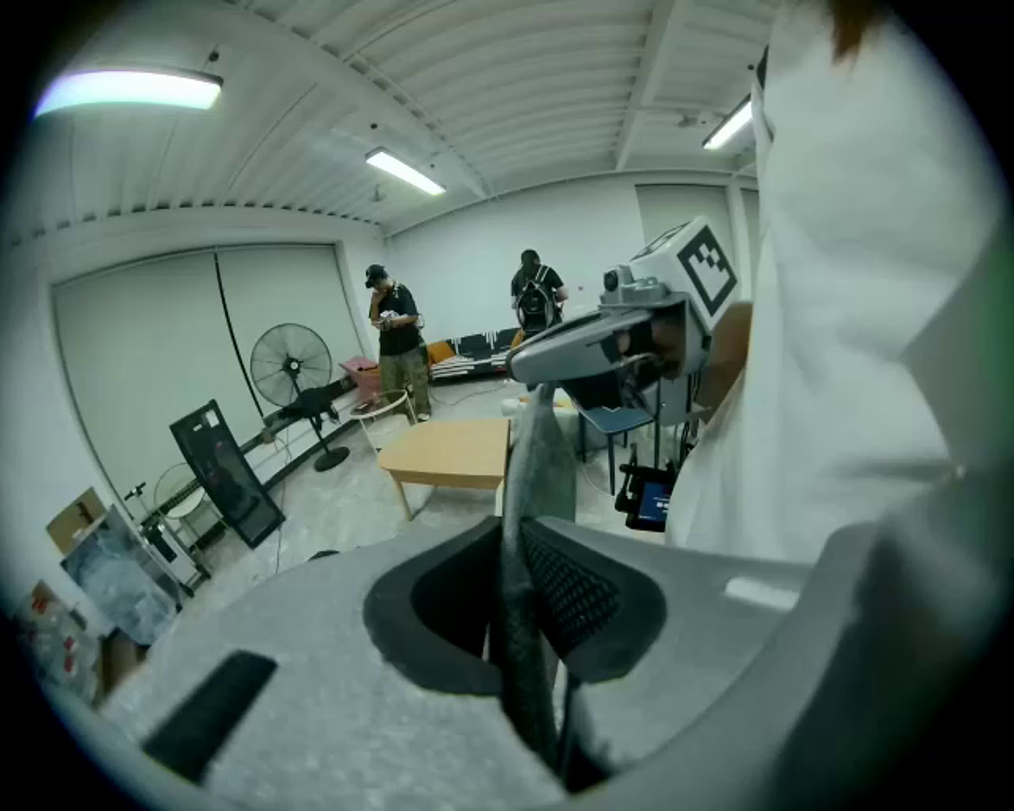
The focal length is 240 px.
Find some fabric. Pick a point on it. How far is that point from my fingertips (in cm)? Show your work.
Where the fingertips would meet: pixel (523, 509), depth ≈ 11.0 cm
Fabric: pixel (403, 369), depth ≈ 248.2 cm
Forward = object depth − fingertip depth = 248.2 − 11.0 = 237.2 cm
Right of the fingertips ≈ -114.3 cm
Down from the fingertips ≈ -37.4 cm
Total distance = √(forward² + right² + down²) = √(237.2² + (-114.3)² + (-37.4)²) = 265.9 cm
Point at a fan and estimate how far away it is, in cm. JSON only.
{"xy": [290, 358], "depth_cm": 180.5}
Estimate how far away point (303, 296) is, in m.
2.483
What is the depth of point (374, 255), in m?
3.418
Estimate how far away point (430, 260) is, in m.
3.622
